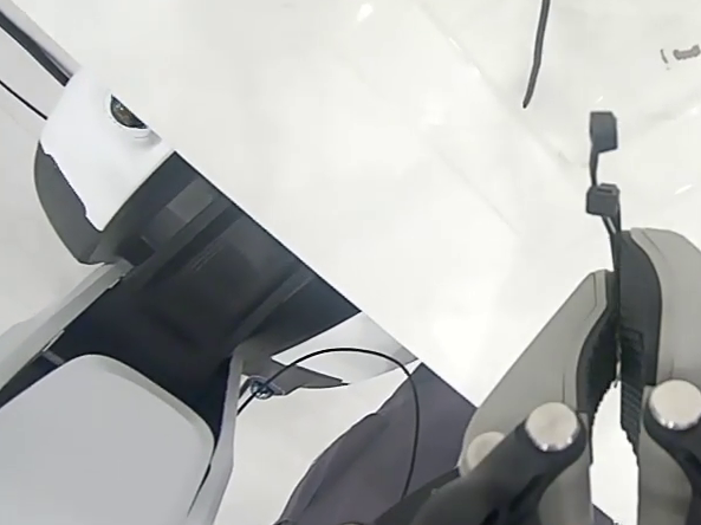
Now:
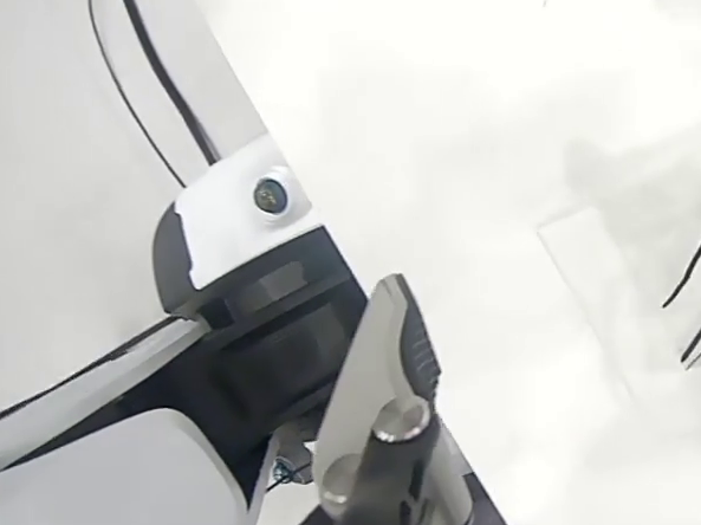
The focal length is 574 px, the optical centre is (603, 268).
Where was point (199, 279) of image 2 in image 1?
[97, 220]
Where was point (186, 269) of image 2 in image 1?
[80, 211]
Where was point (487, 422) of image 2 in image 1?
[388, 286]
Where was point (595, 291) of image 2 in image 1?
[445, 106]
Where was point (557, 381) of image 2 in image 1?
[441, 223]
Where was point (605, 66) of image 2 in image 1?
out of view
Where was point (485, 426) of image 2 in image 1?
[387, 291]
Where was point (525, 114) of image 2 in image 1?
out of view
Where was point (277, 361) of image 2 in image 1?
[210, 283]
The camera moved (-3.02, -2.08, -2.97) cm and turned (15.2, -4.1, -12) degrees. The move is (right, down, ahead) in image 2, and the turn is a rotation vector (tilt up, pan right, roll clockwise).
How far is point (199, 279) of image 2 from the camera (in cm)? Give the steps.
In image 1: (97, 220)
Lens distortion: too large to triangulate
Estimated depth ≈ 89.5 cm
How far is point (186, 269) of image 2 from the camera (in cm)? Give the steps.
In image 1: (80, 211)
Lens distortion: too large to triangulate
Estimated depth ≈ 91.3 cm
